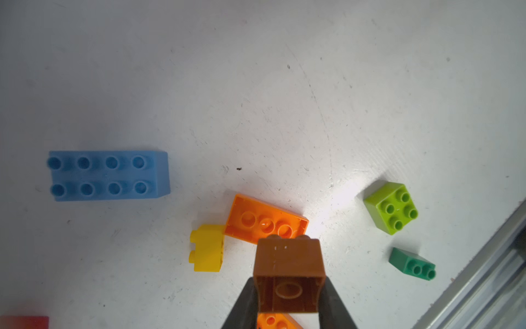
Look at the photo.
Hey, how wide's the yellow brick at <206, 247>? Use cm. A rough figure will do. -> 2
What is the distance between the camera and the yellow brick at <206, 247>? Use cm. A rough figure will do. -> 15
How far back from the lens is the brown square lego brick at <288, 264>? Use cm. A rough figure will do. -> 8
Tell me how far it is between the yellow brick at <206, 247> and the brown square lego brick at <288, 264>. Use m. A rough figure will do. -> 0.09
